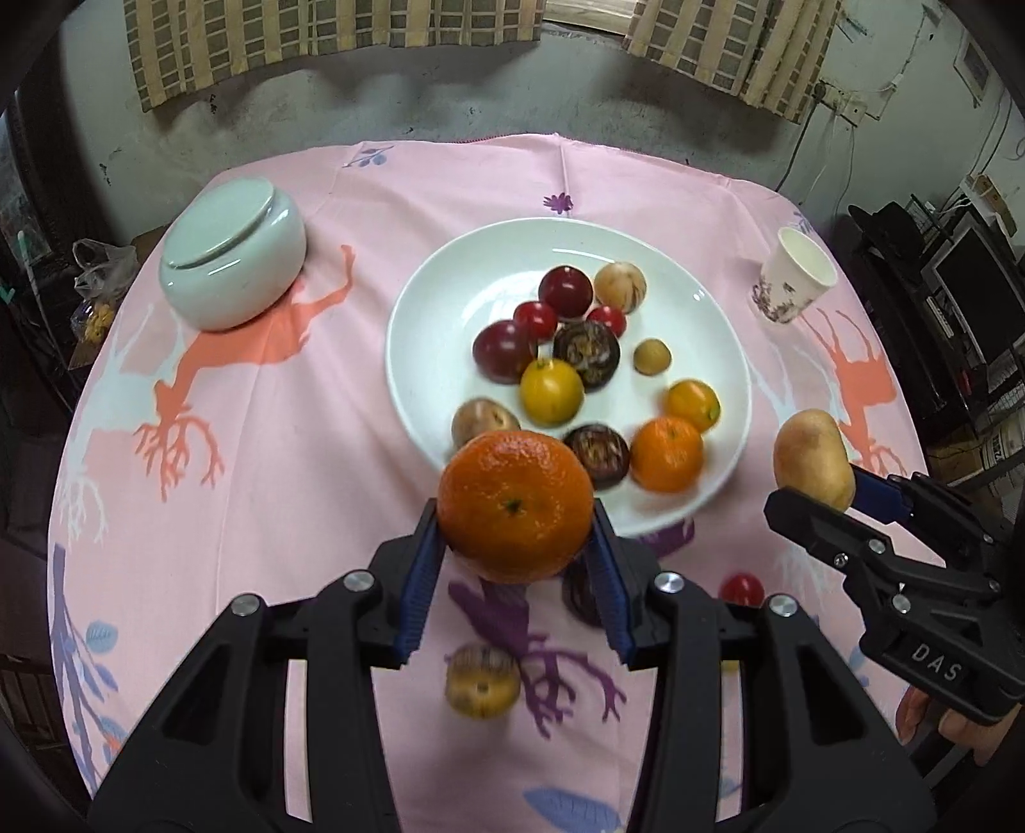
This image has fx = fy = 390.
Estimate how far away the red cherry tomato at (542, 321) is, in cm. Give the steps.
Real size ≈ 3.0 cm
Endpoints: (521, 303), (554, 332)
Size in the image = √((554 - 521)² + (332 - 303)²) = 44 px
Depth = focal length · real size / size in the image = 390 · 3.0 / 44 = 26.6 cm
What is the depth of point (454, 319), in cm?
27.5
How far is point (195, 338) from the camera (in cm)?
25.7
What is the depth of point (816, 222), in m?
0.902
